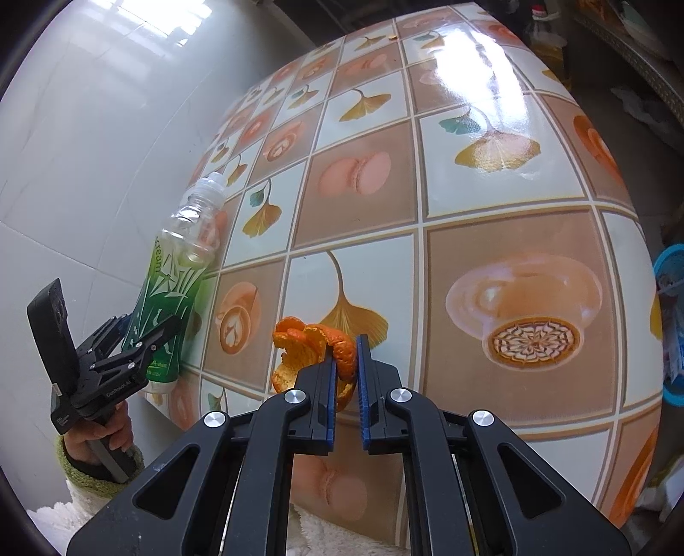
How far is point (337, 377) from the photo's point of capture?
0.094 m

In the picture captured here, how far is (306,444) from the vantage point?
6.2cm

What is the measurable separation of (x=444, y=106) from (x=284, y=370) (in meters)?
0.204

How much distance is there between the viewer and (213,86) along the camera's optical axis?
0.494 m

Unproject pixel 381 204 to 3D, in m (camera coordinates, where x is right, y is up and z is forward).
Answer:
(0.020, 0.047, 0.157)

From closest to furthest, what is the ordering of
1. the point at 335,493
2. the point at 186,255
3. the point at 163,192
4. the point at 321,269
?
the point at 335,493, the point at 321,269, the point at 186,255, the point at 163,192

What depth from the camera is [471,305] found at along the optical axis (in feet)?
0.359

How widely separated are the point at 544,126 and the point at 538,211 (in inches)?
2.63

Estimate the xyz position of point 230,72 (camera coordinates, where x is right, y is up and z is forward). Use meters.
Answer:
(-0.348, 0.610, 0.530)

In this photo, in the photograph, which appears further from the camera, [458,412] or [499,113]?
[499,113]

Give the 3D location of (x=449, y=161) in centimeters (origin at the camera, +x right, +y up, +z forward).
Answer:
(6.0, 7.2, 13.8)

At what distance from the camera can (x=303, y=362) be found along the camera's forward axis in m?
0.114

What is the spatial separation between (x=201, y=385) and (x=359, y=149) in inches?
9.91

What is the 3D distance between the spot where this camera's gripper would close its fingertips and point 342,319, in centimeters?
2.3

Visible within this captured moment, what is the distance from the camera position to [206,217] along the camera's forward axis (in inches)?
9.04

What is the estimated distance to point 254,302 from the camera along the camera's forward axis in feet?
0.640

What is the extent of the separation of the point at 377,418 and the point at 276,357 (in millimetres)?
109

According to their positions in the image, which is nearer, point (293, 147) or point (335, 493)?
point (335, 493)

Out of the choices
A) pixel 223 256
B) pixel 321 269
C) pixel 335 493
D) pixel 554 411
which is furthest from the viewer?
pixel 223 256

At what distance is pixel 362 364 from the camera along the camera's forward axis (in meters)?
0.095

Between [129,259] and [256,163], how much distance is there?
33.1 cm

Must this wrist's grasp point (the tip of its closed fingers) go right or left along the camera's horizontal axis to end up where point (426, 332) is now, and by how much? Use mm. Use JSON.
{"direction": "right", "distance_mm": 35}

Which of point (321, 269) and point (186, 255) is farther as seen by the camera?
point (186, 255)

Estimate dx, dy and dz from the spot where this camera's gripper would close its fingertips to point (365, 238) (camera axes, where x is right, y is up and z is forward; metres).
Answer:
(0.009, 0.062, 0.026)

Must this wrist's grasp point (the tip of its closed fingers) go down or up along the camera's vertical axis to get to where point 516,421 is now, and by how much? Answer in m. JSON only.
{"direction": "down", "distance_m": 0.022}

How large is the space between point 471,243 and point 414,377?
2.72 inches

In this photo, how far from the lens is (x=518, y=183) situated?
11.1cm
